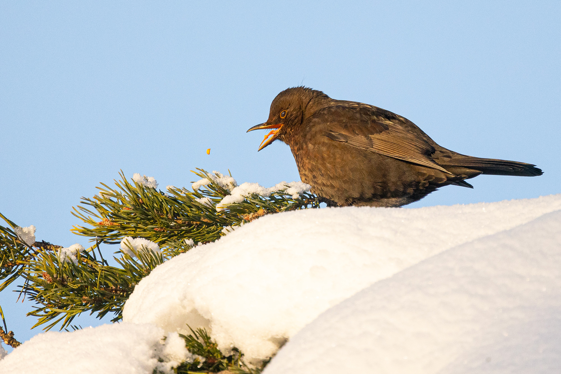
What gripper opening do I need for the brown blackbird @ (368, 152)? [centimetres] No need to be exact. Digits only.
8
I'm curious how long the brown blackbird @ (368, 152) is. [centimetres] No need to be exact. Digits only.
24
